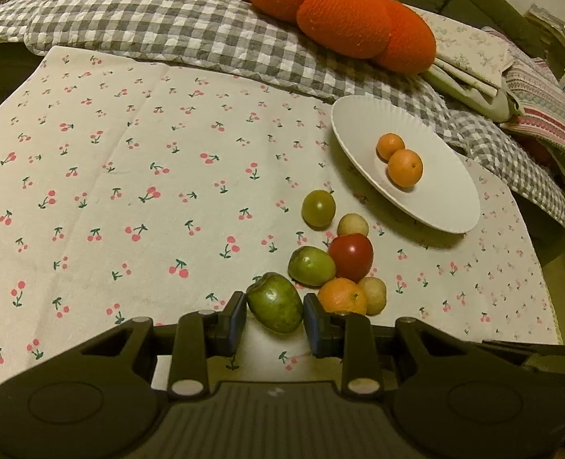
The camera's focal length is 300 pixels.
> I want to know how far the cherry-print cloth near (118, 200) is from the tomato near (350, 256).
~18.2 cm
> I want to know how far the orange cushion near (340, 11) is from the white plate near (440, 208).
~27.3 cm
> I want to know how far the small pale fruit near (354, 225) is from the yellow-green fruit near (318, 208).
~3.4 cm
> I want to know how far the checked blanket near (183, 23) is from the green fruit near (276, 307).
~36.8 cm
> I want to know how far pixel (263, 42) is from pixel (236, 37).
~3.6 cm
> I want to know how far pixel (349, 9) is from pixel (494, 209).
~37.0 cm
